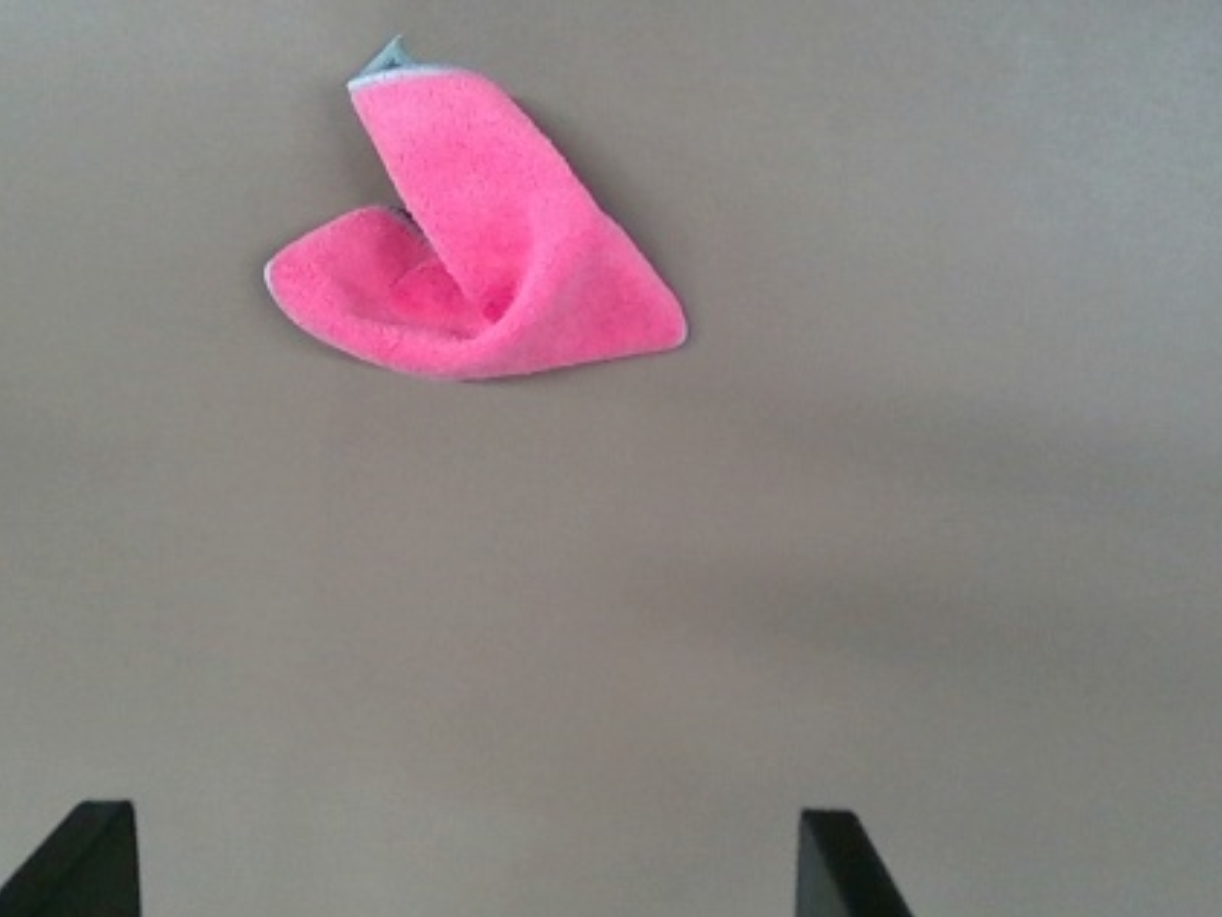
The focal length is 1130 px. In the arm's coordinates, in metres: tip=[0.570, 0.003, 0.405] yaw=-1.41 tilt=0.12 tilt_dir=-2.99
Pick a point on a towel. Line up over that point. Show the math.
Towel: at (497, 274)
Spot straight below the gripper: (521, 363)
Gap right in the picture ~ -0.009 m
Gap up in the picture ~ 0.042 m
Picture right, in the arm's axes = (cos(yaw), sin(yaw)) = (cos(-1.41), sin(-1.41)) = (0.160, -0.987)
Picture up, in the arm's axes = (-sin(yaw), cos(yaw)) = (0.987, 0.160)
Move = gap right * picture right + gap up * picture up = -0.009 * (0.160, -0.987) + 0.042 * (0.987, 0.160) = (0.040, 0.016) m
New position = tip + move = (0.570, 0.003) + (0.040, 0.016) = (0.610, 0.019) m
Distance to move = sqrt(0.040**2 + 0.016**2) = 0.043 m
Already lined up (within 0.02 m)? 0.043 >= 0.02, so no
